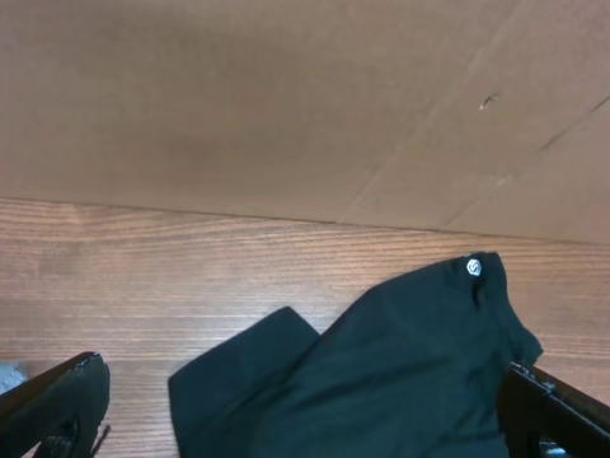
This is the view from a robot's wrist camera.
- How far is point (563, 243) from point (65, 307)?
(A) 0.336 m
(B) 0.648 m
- (B)
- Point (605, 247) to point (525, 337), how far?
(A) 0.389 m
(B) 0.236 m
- (B)
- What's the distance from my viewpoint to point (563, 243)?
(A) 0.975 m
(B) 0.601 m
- (B)
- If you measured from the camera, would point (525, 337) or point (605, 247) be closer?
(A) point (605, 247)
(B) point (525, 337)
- (B)
